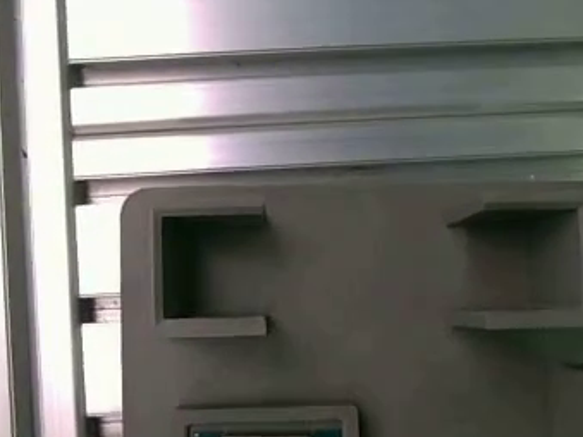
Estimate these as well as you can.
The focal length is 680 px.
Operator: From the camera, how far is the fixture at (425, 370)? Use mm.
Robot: 223
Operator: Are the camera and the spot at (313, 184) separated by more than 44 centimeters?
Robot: nope
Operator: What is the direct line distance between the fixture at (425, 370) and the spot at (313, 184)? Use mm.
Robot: 72
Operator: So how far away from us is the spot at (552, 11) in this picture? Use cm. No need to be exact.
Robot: 24
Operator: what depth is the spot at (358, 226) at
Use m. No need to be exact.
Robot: 0.23
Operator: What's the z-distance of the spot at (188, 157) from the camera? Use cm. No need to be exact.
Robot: 23
